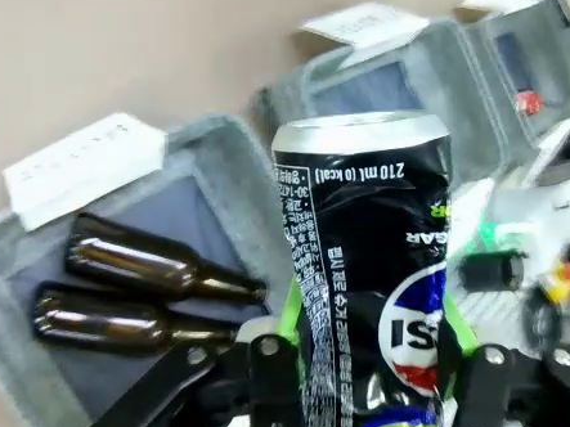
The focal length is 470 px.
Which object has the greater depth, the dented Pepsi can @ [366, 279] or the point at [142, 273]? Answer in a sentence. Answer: The point at [142, 273] is the more distant one.
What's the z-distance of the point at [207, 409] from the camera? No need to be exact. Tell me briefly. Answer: Estimated at 11cm.
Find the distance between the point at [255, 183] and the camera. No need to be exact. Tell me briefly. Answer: 44cm.
